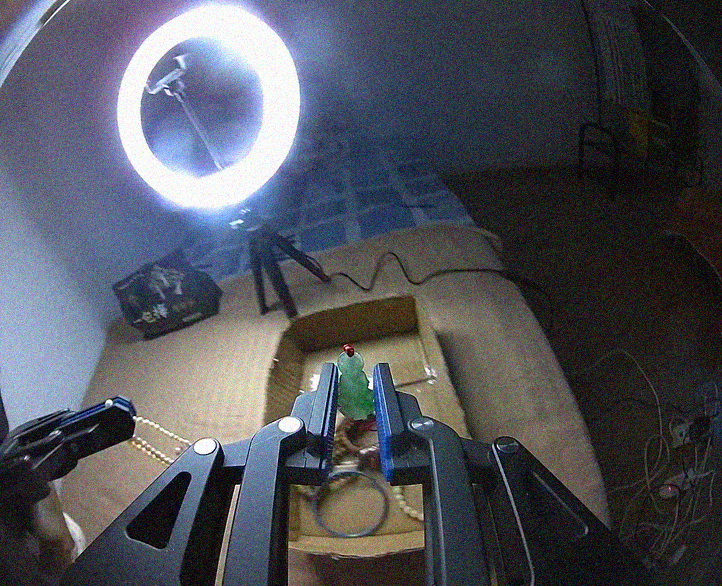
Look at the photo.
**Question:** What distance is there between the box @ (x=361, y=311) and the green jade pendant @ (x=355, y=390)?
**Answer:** 217 mm

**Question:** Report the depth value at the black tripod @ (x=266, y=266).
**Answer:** 367 mm

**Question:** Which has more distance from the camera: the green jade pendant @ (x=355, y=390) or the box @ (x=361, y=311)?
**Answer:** The box

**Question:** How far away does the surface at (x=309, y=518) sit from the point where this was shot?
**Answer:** 209 mm

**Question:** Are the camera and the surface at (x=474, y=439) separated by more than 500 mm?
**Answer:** No

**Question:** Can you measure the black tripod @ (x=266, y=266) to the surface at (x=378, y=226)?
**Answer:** 315 mm

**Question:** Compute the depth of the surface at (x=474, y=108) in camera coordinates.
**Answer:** 1196 mm

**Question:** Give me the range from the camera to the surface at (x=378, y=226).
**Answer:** 602 mm

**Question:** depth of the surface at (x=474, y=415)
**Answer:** 255 mm

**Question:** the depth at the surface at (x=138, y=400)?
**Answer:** 389 mm

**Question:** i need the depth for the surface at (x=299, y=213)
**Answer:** 792 mm

